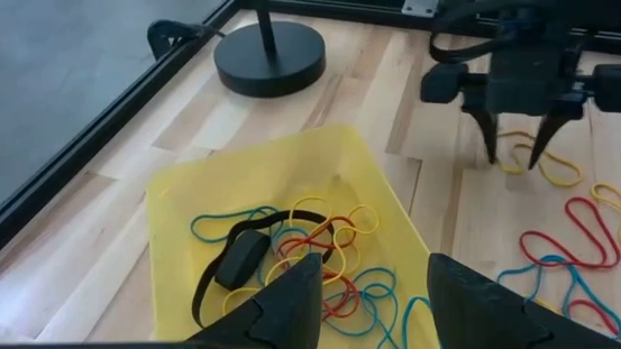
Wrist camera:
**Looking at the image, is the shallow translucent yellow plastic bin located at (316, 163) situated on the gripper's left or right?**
left

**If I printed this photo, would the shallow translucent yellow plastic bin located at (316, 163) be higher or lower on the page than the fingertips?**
higher

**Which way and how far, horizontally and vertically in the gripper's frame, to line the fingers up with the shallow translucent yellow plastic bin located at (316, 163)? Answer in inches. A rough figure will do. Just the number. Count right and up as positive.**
(-2, -1)

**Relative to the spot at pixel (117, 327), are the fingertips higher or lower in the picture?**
higher

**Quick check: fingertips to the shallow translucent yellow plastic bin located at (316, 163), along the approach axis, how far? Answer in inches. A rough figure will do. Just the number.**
10

